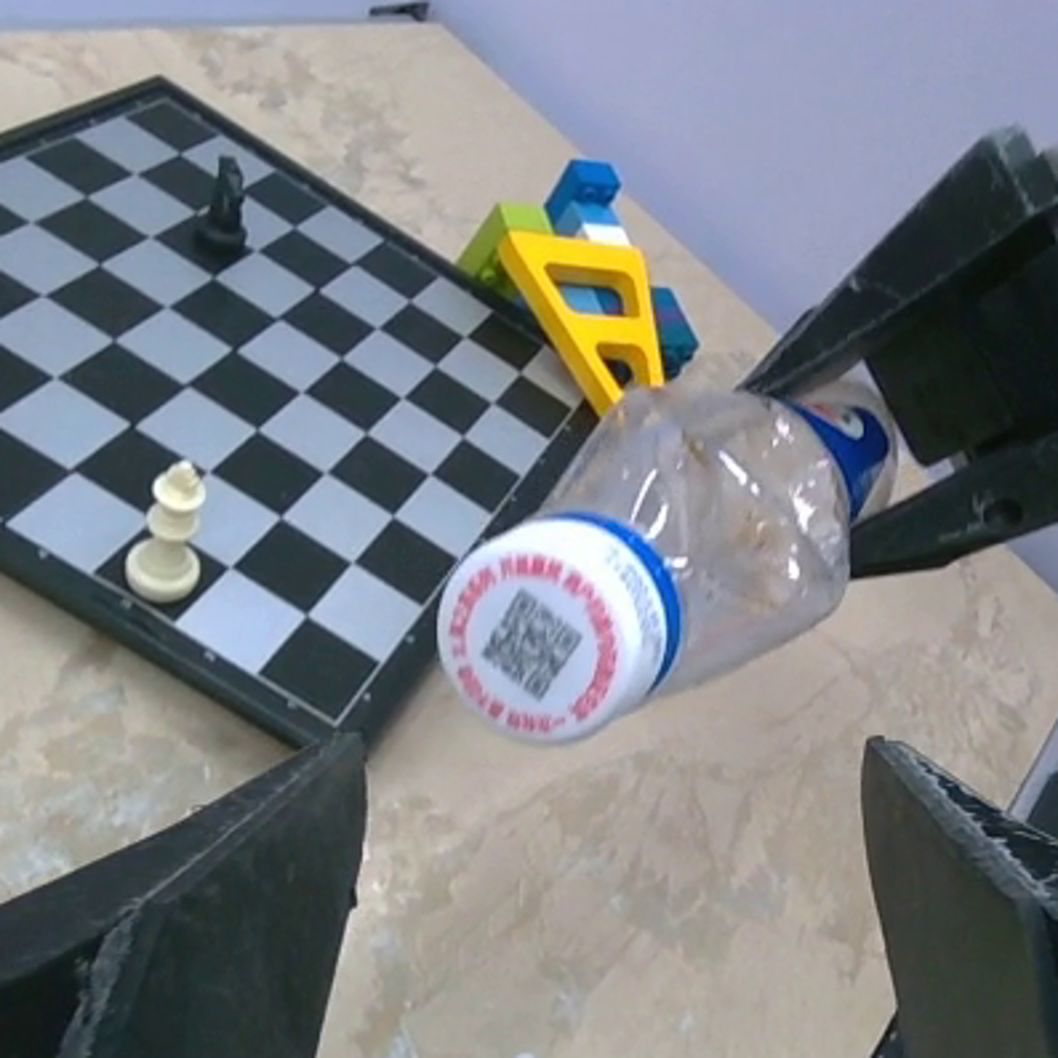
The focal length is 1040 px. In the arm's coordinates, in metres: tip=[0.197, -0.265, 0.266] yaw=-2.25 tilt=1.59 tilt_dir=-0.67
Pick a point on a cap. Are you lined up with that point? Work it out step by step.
Cap: at (560, 632)
Where the gripper would land if lowered straight down: (609, 765)
Offset right in the picture ≈ -0.015 m
Offset up in the picture ≈ 0.006 m
Picture right, in the arm's axes = (cos(yaw), sin(yaw)) = (cos(-2.25), sin(-2.25)) = (-0.628, -0.778)
Picture up, in the arm's axes = (-sin(yaw), cos(yaw)) = (0.778, -0.628)
Move = offset right · picture right + offset up · picture up = -0.015 · (-0.628, -0.778) + 0.006 · (0.778, -0.628) = (0.014, 0.008) m
Goal = tip + move = (0.197, -0.265) + (0.014, 0.008) = (0.211, -0.257) m
Length of the move = √(0.014² + 0.008²) = 0.016 m
Lined up (within 0.02 m)? 0.016 < 0.02, so yes
